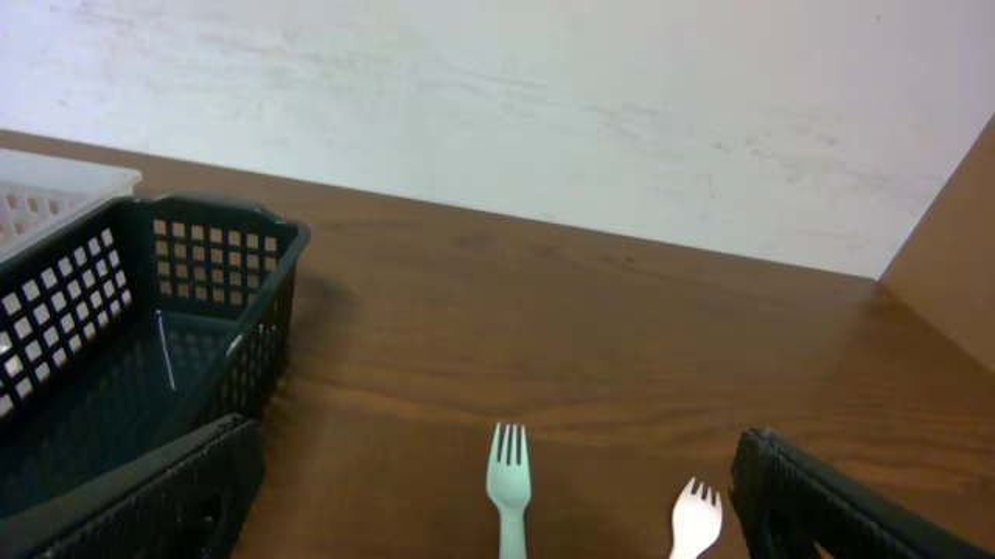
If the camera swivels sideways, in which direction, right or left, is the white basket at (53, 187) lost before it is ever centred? Right
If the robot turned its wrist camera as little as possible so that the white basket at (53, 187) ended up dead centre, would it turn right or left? Left
